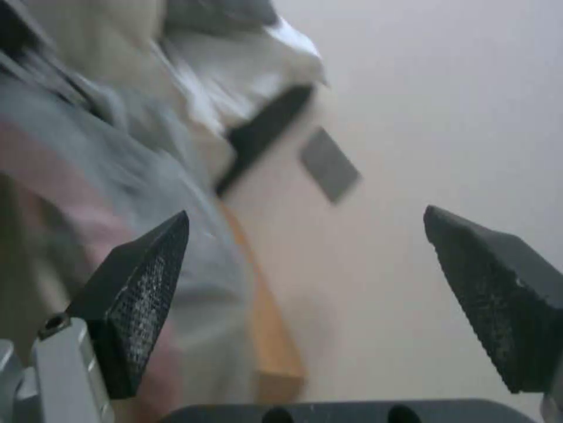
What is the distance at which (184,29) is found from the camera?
48.7 cm

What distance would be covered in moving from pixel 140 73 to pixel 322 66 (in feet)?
1.09

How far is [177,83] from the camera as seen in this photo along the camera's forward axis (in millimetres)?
477

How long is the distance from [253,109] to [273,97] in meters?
0.04

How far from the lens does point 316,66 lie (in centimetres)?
55.8

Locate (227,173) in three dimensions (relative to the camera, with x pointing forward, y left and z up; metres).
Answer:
(0.621, 0.120, 0.062)

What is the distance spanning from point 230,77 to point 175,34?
107 mm

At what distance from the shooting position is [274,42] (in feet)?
1.74

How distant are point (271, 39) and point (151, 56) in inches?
8.56

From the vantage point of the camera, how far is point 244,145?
60.9cm

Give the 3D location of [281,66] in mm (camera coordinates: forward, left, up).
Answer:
(554, 1, 211)

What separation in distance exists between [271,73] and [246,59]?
2.14 inches

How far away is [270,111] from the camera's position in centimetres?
58.3

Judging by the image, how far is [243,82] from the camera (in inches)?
21.51

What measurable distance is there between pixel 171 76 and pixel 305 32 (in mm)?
311

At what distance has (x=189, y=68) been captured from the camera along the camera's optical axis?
50.2 centimetres

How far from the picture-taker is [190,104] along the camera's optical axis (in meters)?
0.50

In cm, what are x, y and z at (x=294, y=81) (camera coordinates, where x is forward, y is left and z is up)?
(57.0, -2.5, 19.4)
